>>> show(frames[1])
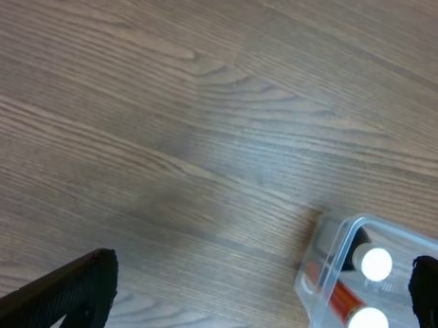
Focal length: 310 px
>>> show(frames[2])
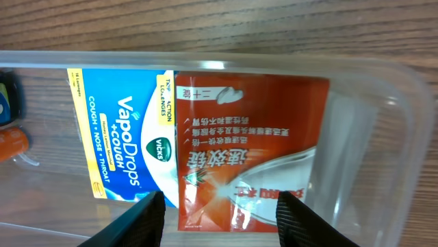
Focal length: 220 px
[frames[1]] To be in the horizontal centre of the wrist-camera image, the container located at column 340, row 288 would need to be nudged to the left.
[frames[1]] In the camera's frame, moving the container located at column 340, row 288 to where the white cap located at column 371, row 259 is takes 0.023 meters right, 0.034 meters up and 0.020 meters back.
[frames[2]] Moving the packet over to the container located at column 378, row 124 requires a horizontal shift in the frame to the right.
